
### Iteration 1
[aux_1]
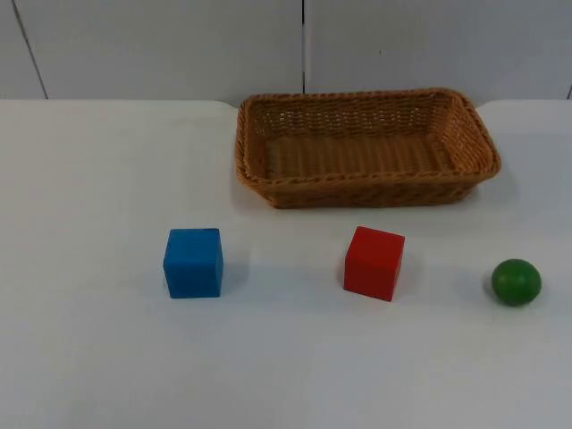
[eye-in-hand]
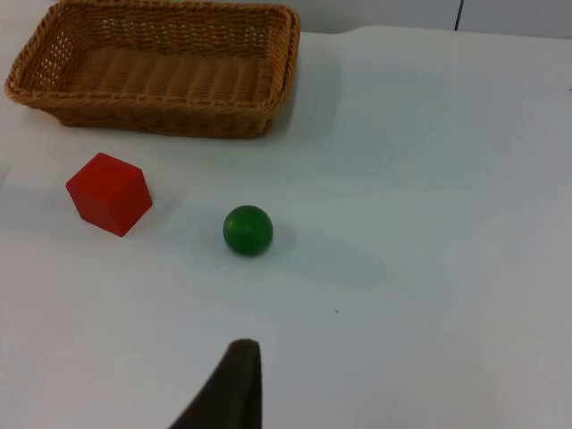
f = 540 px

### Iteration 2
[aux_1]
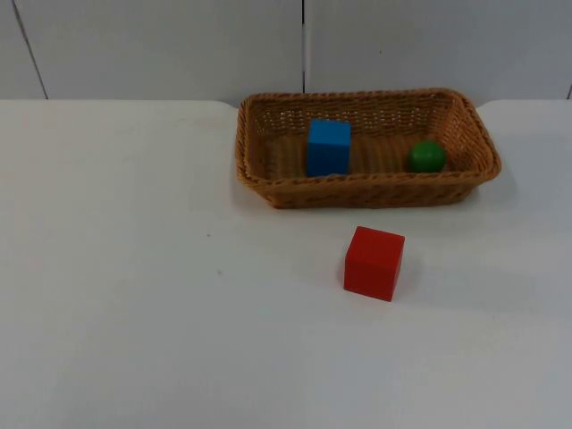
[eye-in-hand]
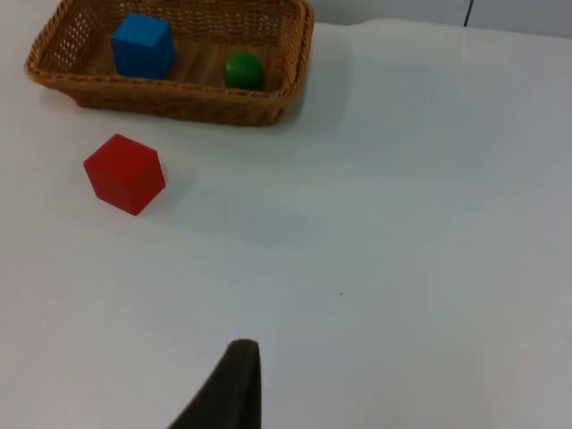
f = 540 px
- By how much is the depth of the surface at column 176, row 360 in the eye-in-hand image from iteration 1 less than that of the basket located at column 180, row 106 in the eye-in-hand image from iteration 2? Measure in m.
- 0.160 m
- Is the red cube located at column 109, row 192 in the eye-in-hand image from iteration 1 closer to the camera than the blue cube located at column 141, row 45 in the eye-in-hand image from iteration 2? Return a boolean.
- true
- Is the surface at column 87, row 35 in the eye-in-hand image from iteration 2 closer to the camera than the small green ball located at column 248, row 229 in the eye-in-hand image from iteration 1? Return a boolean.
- false
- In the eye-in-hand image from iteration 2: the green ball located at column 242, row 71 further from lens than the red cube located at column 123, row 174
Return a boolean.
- true
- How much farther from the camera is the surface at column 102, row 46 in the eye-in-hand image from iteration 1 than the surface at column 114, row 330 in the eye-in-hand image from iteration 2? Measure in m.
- 0.237 m
